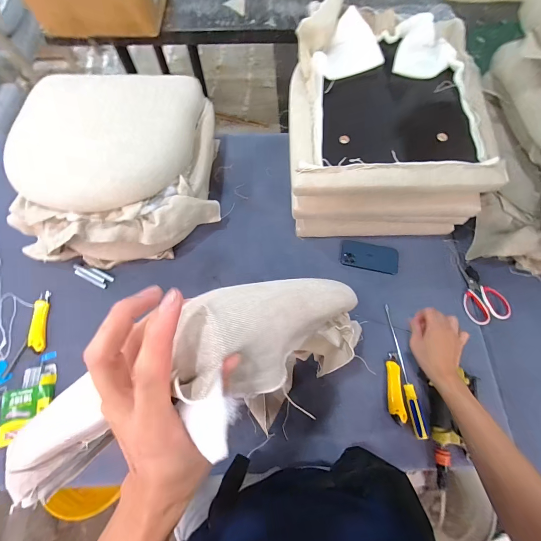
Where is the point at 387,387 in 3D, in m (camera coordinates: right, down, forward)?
(0.289, 0.288, 0.694)

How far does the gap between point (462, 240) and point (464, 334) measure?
1.290 feet

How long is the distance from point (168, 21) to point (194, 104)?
802 millimetres

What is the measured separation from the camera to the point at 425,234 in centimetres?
83.2

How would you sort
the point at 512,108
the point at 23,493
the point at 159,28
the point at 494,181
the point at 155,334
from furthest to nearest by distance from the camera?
the point at 159,28, the point at 512,108, the point at 494,181, the point at 23,493, the point at 155,334

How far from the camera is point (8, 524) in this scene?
3.933ft

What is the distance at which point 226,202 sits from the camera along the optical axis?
34.73 inches

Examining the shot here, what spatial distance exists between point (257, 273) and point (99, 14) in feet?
4.03

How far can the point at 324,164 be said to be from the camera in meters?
0.61

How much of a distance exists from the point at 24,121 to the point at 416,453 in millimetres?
1237

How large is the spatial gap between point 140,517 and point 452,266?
88.0 cm

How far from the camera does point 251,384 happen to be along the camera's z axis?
23.6cm

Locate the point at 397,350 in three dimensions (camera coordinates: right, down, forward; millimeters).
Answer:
(329, 205, 724)

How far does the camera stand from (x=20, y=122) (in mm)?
724

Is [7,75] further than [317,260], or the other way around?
[7,75]

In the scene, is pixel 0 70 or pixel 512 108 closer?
pixel 512 108

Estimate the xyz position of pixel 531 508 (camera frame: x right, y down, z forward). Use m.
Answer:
(0.321, 0.292, 0.346)

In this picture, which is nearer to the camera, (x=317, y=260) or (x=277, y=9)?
(x=317, y=260)

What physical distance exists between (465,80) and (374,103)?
21.2 cm

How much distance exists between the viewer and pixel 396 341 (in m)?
0.73

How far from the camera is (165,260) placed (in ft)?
2.65

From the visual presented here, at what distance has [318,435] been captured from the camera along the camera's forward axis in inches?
26.42

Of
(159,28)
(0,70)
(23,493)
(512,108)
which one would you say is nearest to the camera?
(23,493)
